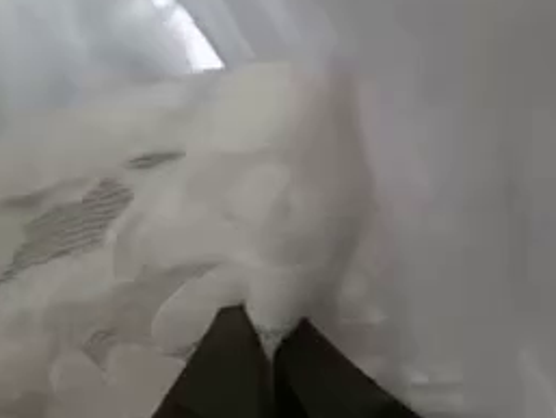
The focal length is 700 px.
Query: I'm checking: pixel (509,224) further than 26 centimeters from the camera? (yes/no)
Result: no
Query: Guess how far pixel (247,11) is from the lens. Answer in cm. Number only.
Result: 12.2
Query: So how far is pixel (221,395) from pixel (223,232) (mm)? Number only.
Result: 42
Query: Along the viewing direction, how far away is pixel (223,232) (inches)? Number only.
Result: 4.5
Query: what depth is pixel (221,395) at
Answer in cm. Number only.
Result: 7.5
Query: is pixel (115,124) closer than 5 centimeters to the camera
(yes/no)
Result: no
